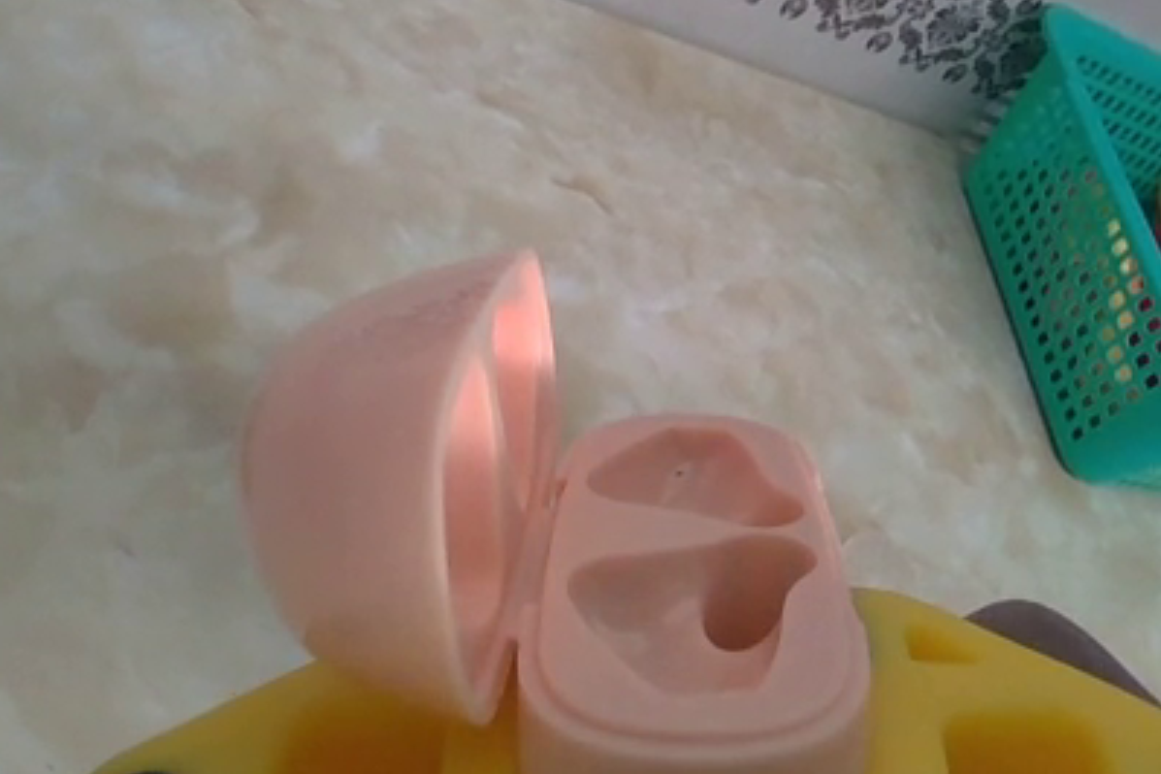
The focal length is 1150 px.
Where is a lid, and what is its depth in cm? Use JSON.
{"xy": [400, 446], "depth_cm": 7.0}
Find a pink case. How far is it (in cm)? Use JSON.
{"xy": [659, 577], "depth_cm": 8.0}
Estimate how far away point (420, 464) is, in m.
0.069
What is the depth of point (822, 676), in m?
0.069
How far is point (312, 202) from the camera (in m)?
0.395
